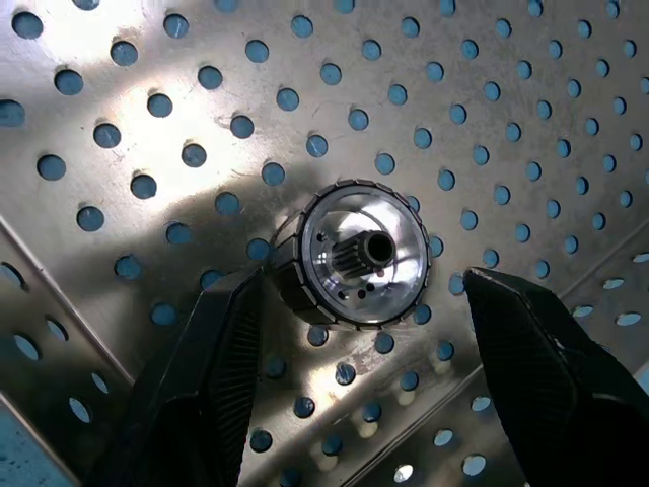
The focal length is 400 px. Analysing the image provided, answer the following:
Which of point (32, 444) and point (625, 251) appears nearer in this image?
point (32, 444)

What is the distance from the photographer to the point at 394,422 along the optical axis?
127 millimetres

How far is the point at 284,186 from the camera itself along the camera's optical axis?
0.386ft

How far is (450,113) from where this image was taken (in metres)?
0.136

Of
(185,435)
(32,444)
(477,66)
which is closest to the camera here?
(185,435)

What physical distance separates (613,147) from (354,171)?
114mm

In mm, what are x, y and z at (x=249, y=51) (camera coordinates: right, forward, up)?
(-19, 115, 56)

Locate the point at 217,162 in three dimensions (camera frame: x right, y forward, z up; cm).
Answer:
(-2.7, 11.2, 2.3)

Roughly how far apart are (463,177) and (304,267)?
2.79 inches

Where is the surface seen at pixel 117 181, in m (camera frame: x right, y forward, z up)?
(-0.051, 0.103, 0.017)

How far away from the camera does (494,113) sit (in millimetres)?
142

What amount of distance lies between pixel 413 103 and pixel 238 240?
73mm

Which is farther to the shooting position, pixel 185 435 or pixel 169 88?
pixel 169 88

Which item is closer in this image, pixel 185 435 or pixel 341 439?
pixel 185 435

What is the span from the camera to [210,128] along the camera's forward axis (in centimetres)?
11.2

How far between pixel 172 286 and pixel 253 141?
0.046m

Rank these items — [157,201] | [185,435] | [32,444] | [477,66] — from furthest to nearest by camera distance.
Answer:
[477,66] > [157,201] > [32,444] > [185,435]

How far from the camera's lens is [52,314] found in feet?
0.310

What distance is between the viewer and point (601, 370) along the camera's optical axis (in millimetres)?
61

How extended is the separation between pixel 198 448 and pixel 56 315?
58 mm

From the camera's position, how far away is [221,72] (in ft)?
0.370

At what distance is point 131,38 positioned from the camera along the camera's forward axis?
0.343ft

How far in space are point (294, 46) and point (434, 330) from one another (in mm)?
100
